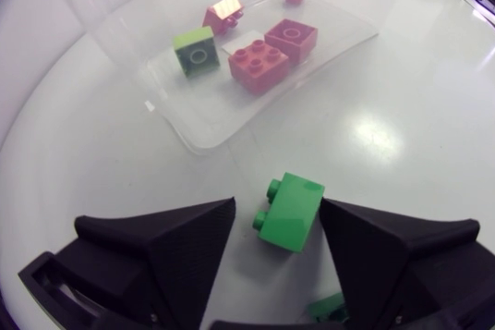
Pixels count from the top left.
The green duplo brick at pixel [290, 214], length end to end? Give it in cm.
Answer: 3.0 cm
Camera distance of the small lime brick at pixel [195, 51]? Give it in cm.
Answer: 13.7 cm
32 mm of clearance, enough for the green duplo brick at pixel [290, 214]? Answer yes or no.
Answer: Yes
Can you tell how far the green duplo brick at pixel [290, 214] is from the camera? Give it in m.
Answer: 0.084 m
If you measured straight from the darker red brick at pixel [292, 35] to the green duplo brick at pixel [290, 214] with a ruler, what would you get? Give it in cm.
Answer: 13.1 cm
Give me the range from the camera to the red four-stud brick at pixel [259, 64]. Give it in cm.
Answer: 13.3 cm
